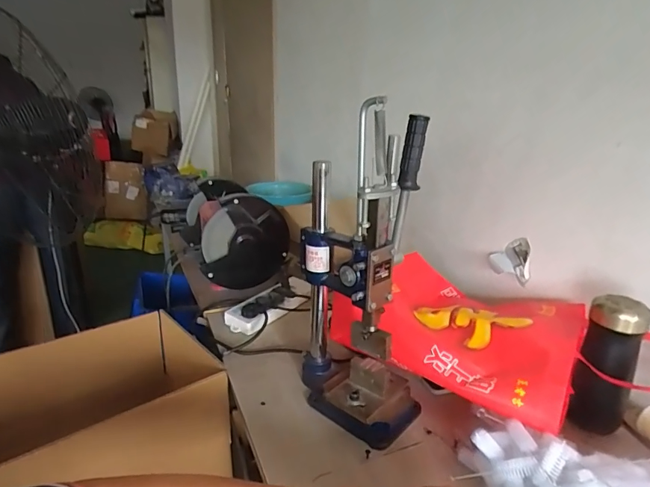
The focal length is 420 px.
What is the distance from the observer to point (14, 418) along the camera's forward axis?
79.0cm

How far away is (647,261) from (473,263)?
40.6 centimetres

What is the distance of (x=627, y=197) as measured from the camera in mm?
681

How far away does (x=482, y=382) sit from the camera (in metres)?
0.584

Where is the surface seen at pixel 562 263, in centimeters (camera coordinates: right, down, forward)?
(45.6, 3.8, 79.7)

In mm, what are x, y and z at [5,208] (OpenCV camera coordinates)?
(-1095, -122, 1426)

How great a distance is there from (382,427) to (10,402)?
0.696 meters

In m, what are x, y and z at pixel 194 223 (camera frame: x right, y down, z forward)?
(-0.393, -0.060, 1.252)

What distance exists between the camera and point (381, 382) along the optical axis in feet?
2.072

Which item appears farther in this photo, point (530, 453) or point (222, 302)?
point (222, 302)

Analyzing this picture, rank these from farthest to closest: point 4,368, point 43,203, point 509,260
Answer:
1. point 43,203
2. point 509,260
3. point 4,368

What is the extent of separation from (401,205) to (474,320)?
0.875 feet

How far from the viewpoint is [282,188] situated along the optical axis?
1991 millimetres

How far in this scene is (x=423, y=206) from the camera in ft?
4.071

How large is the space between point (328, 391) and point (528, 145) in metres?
0.626

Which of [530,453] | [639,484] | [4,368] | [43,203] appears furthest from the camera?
[43,203]

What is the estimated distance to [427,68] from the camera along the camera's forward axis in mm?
1076

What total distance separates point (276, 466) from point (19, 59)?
1.133 metres

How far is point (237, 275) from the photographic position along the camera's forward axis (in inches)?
41.58

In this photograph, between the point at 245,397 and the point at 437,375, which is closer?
the point at 437,375

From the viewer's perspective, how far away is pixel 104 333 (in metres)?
0.864

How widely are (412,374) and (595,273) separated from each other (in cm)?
37.4

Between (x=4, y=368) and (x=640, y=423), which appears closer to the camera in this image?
(x=640, y=423)
